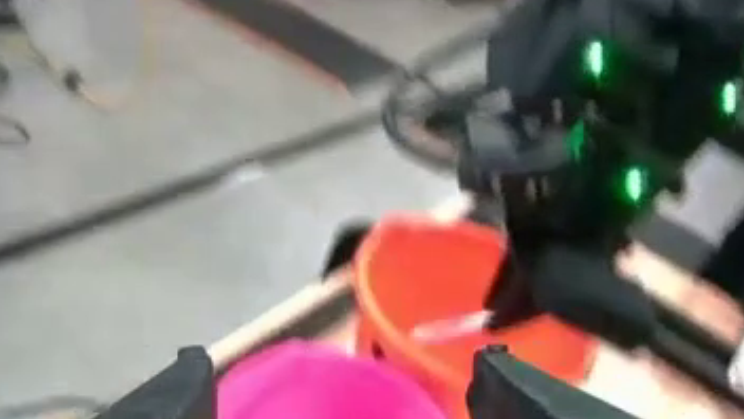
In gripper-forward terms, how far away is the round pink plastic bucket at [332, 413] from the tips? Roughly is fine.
28 centimeters
